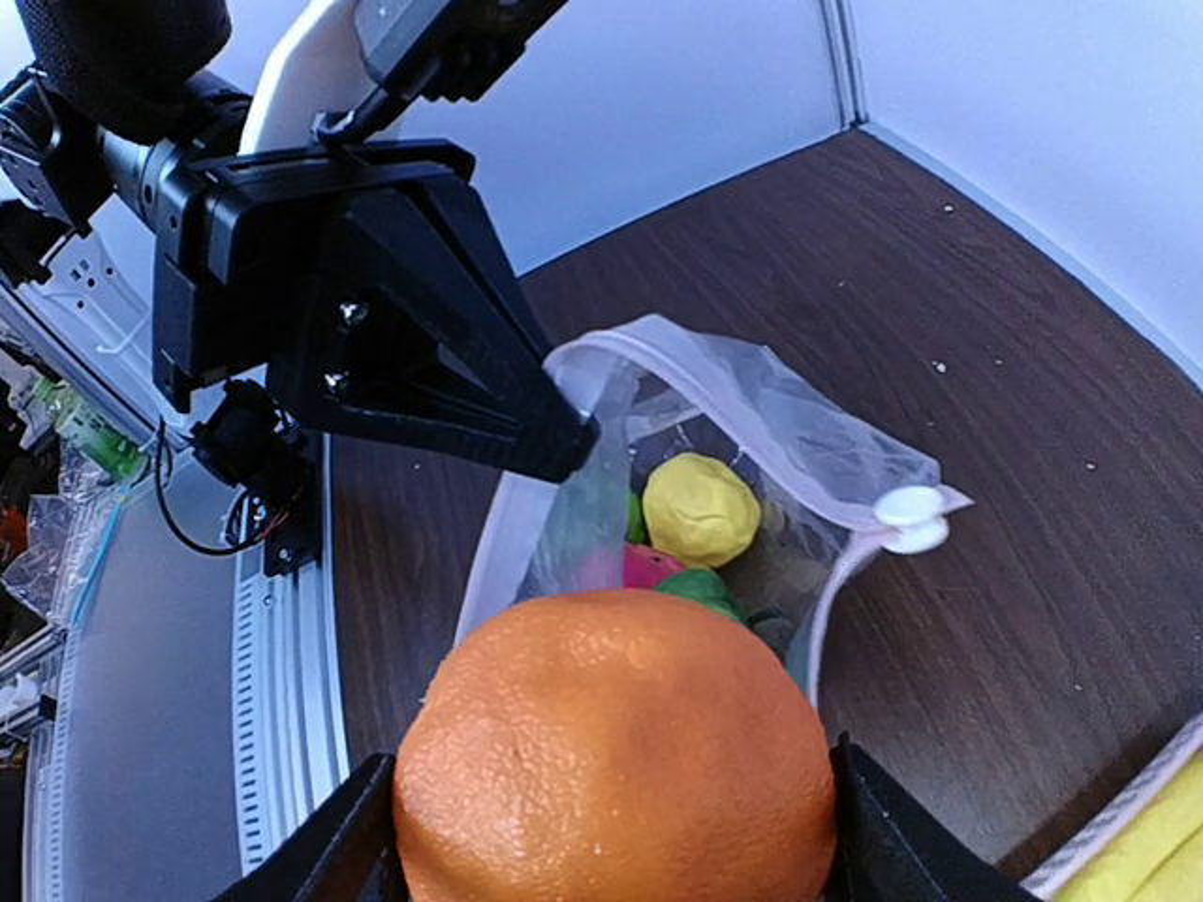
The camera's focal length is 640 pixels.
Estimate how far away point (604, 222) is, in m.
0.718
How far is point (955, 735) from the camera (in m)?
0.294
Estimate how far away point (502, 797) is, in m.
0.067
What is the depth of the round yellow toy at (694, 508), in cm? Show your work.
Actual span ~ 7.2 cm
Endpoints: (648, 483), (752, 540)
Apparent span = sqrt((752 - 648)**2 + (540 - 483)**2) = 119 px
Depth = focal length * actual span / apparent span = 640 * 7.2 / 119 = 38.7 cm
